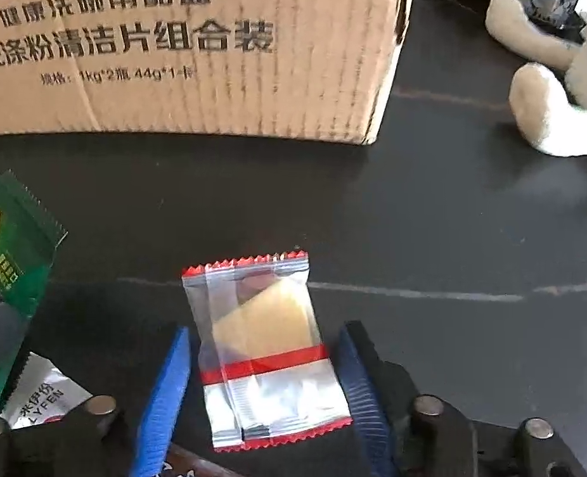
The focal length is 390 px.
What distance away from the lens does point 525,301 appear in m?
0.141

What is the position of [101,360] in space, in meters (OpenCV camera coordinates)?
(-0.066, 0.043, 0.119)

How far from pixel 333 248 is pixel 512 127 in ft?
0.465

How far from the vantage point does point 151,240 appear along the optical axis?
0.145m

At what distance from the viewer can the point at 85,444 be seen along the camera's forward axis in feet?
0.195

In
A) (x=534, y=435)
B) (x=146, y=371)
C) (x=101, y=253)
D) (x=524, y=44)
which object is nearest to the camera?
(x=534, y=435)

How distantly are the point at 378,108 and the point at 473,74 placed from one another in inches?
4.85

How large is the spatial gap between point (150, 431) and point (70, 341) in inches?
2.77

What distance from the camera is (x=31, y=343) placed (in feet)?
0.389

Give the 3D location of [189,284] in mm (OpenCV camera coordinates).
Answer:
(-35, 16, 128)

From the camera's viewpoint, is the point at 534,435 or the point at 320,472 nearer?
the point at 534,435

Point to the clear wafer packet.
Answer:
[265,347]

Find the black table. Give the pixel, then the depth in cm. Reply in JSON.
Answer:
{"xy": [480, 233], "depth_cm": 15.7}

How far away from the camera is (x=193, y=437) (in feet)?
0.360

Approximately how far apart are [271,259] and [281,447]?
0.063 m

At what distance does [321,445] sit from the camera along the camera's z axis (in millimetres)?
111

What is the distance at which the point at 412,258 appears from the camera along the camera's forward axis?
0.488 feet

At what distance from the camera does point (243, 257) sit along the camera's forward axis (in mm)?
144

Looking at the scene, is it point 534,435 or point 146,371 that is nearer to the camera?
point 534,435
